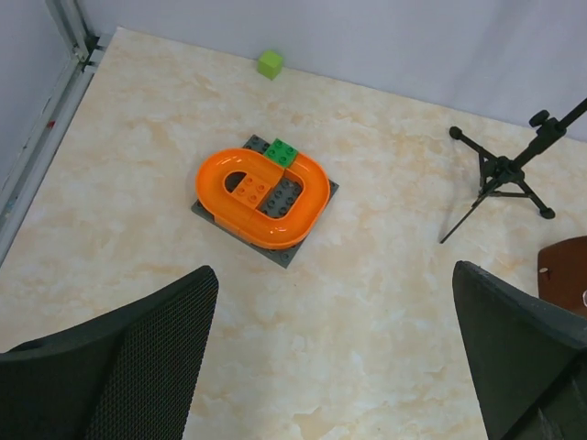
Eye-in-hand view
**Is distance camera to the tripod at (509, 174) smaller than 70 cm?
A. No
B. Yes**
B

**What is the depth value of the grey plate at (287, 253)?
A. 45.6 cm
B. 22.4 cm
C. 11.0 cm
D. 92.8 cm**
A

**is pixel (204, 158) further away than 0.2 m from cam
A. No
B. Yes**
B

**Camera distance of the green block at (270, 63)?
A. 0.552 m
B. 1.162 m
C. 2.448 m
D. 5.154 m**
A

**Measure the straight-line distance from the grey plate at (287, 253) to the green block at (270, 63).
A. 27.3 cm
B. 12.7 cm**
A

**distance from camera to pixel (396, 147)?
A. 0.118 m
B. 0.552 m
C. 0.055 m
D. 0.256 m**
B

